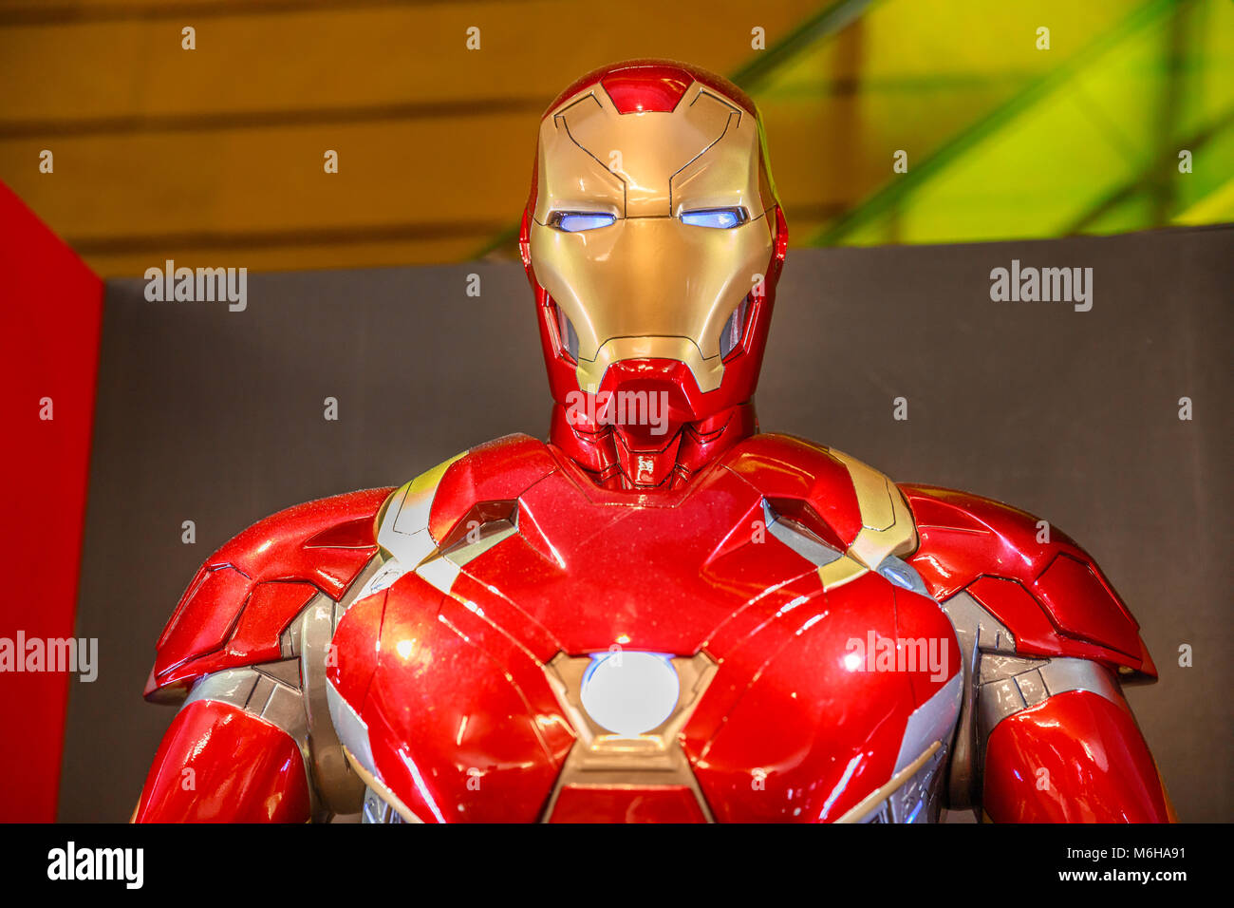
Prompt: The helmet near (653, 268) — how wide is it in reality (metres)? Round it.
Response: 0.21 m

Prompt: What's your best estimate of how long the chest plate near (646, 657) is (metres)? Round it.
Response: 0.46 m

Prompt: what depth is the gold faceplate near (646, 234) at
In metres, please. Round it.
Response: 1.38 m

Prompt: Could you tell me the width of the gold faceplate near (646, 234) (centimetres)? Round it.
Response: 20 cm

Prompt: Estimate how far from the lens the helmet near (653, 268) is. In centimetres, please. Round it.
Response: 138 cm

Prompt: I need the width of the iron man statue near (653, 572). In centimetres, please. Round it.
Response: 71 cm

